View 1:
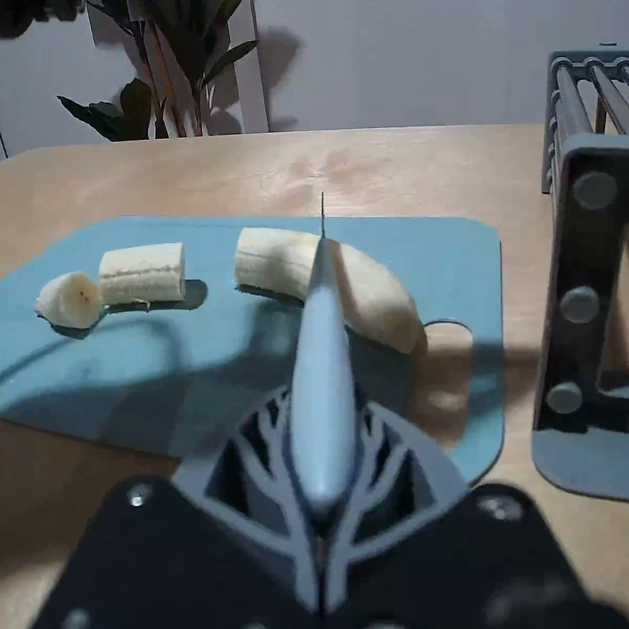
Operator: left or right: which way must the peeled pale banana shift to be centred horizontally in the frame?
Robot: Right
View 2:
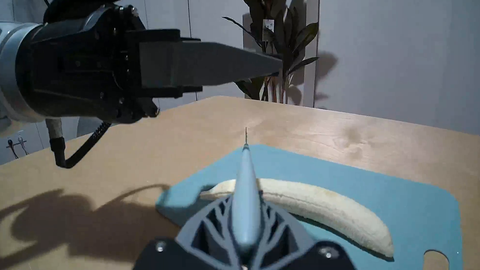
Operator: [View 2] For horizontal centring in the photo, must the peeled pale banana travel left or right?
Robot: Left
